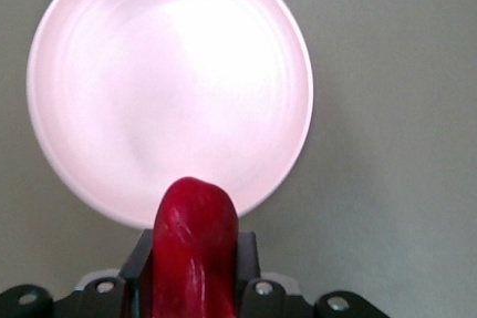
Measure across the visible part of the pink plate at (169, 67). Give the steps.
Actual size ≈ 19.6 cm
Edges: (29, 101), (309, 63)
Apparent size = √((309 − 29)² + (101 − 63)²) = 283 px
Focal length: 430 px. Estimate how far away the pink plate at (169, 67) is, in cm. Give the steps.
Depth = focal length × actual size ÷ apparent size = 430 × 19.6 ÷ 283 = 29.8 cm
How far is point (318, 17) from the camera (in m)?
0.303
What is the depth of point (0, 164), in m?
0.345
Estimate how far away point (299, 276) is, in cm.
33.6
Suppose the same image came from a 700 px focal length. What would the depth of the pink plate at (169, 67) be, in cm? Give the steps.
Depth = focal length × actual size ÷ apparent size = 700 × 19.6 ÷ 283 = 48.5 cm
